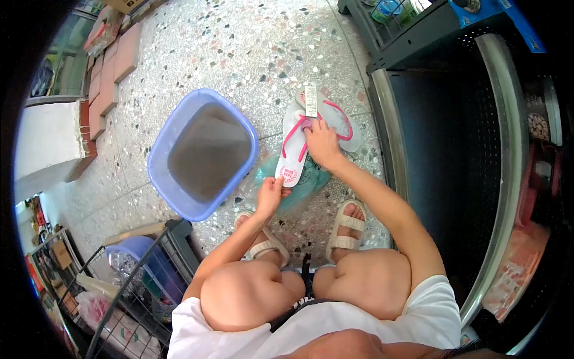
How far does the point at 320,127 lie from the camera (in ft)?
1.490

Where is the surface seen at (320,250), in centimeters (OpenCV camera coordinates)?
(9.3, 25.4, 64.8)

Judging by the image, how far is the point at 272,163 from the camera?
20.56 inches

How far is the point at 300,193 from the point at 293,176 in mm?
72

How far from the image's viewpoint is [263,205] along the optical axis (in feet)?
1.397

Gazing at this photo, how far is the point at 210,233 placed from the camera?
2.050 feet

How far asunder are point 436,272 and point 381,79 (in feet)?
1.434

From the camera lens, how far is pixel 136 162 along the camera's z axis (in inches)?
22.19

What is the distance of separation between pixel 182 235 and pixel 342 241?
54.1cm

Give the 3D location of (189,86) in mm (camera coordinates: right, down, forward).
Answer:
(-374, -338, 507)

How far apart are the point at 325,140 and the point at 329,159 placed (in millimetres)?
51

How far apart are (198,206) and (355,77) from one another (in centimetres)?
65.7

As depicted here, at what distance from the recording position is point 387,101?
391 millimetres

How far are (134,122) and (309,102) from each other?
722 mm

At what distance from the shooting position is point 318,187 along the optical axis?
55.2 centimetres

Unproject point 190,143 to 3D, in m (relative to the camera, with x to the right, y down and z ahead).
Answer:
(-0.379, -0.139, 0.575)

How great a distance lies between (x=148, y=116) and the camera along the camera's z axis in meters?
0.522

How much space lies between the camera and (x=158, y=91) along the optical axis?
504 mm
